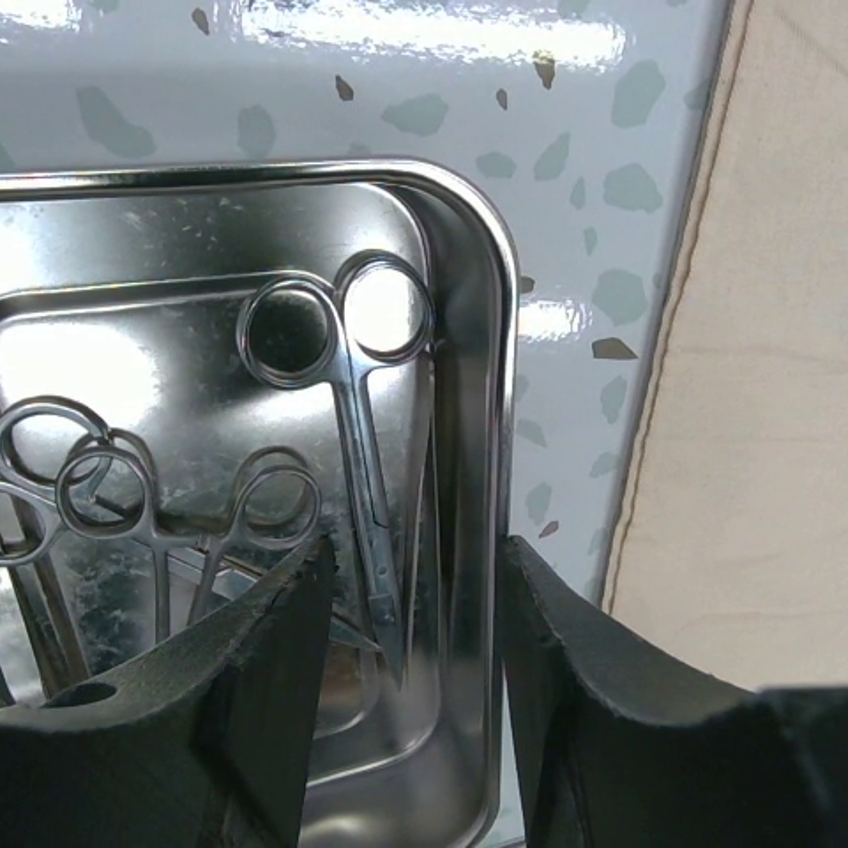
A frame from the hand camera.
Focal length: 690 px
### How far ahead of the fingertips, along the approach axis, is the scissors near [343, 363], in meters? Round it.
Roughly 0.06 meters.

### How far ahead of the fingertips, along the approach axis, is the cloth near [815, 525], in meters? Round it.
Roughly 0.08 meters.

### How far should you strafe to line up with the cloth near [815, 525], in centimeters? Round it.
16 centimeters right, roughly.

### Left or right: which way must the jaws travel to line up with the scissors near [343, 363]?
It's left for the scissors near [343, 363].

